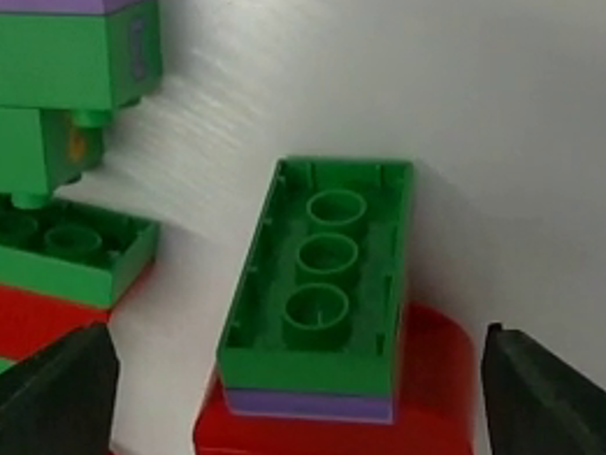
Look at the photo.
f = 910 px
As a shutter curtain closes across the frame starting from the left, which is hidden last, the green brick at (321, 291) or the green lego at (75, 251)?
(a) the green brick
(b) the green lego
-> a
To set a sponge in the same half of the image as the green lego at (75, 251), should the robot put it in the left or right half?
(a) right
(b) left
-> b
